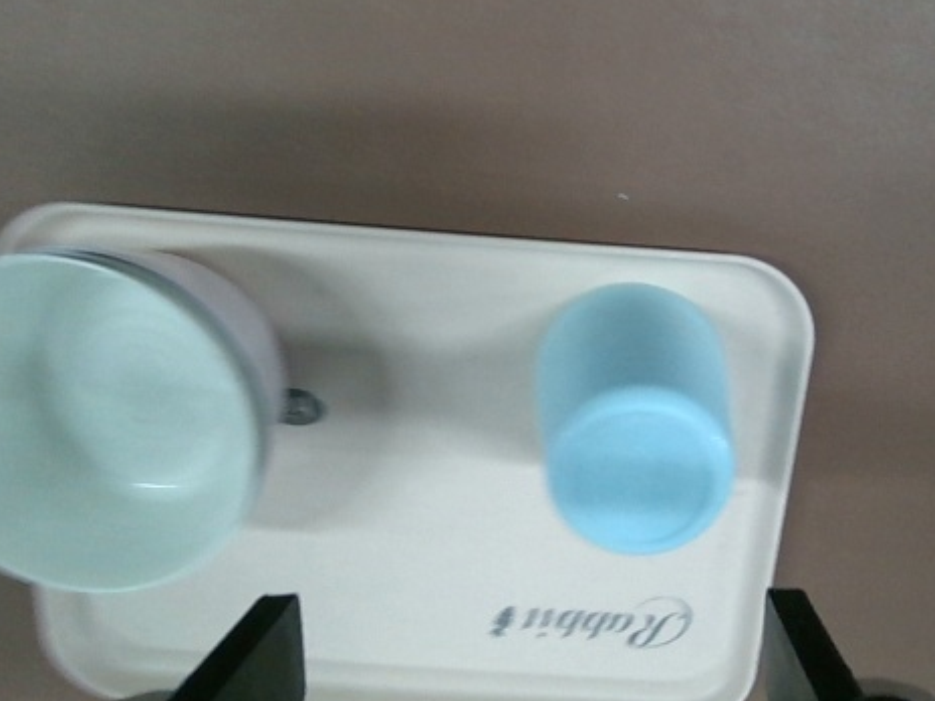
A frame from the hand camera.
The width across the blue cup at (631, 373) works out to 58 millimeters.
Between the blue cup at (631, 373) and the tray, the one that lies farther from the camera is the tray.
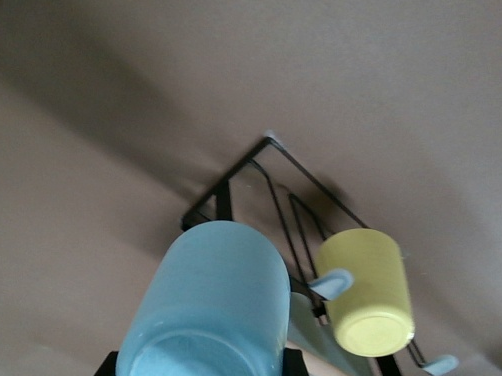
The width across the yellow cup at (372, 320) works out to 69 millimeters.
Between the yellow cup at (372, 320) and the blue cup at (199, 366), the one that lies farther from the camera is the yellow cup.
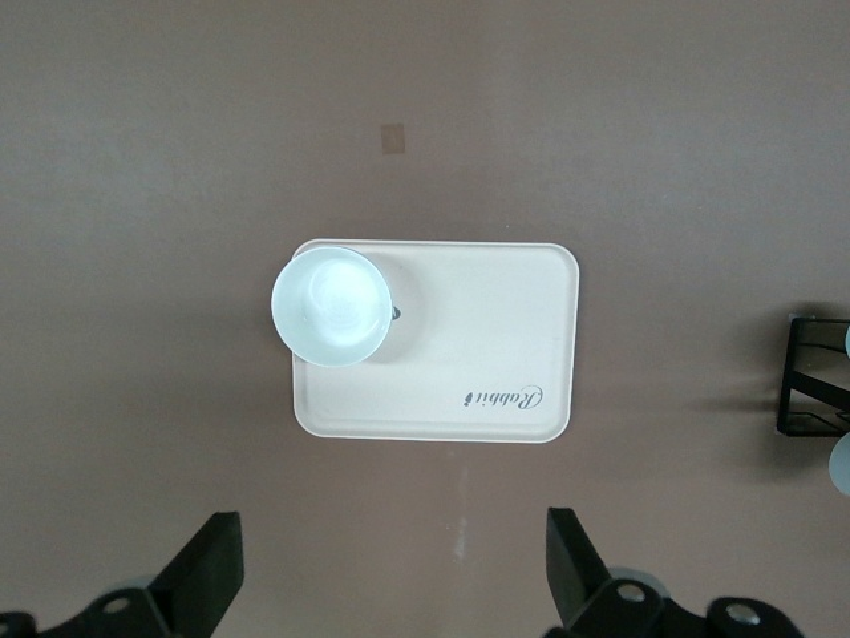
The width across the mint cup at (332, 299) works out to 120 millimeters.
